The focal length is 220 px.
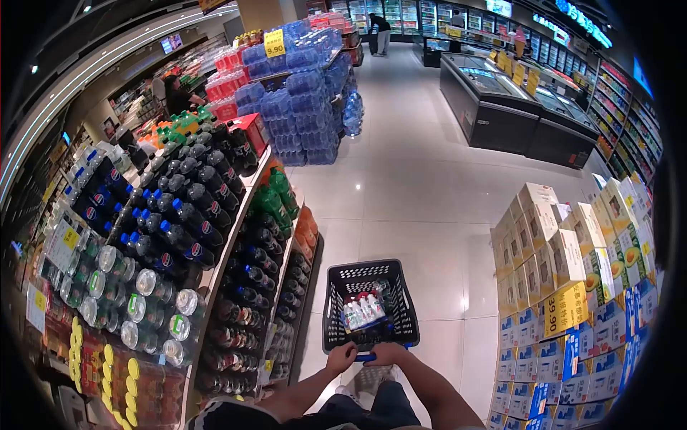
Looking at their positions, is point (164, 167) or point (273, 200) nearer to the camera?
point (164, 167)

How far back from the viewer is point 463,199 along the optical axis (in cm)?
172.5

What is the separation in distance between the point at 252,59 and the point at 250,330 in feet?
7.420

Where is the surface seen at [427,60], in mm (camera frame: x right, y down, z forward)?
(2147, -3499, 3812)

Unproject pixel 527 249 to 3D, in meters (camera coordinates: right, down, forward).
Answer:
(1.135, 0.213, 0.900)

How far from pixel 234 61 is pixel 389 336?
2.697 meters

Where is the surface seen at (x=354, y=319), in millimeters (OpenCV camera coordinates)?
(103, 533, 1008)

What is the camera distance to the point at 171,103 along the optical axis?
1.735m

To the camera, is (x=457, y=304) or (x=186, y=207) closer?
(x=186, y=207)

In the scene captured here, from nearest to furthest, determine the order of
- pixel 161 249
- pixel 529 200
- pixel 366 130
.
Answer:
pixel 161 249 < pixel 529 200 < pixel 366 130

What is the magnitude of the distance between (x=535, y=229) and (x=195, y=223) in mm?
1580

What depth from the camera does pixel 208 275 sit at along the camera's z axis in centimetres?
66.9

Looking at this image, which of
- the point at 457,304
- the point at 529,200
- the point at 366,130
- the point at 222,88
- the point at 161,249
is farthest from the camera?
the point at 366,130

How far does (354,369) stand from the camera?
1.099 metres

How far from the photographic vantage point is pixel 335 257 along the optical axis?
1.583 m

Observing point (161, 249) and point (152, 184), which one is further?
point (152, 184)

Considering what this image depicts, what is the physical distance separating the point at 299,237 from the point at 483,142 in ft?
7.146

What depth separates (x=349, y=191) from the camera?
194.9 cm

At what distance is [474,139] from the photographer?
1.985 metres

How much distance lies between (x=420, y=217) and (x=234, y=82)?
2.158m

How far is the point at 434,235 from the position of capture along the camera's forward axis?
1597 mm

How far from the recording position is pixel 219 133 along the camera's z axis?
2.660 feet

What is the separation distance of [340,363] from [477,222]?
1616 mm
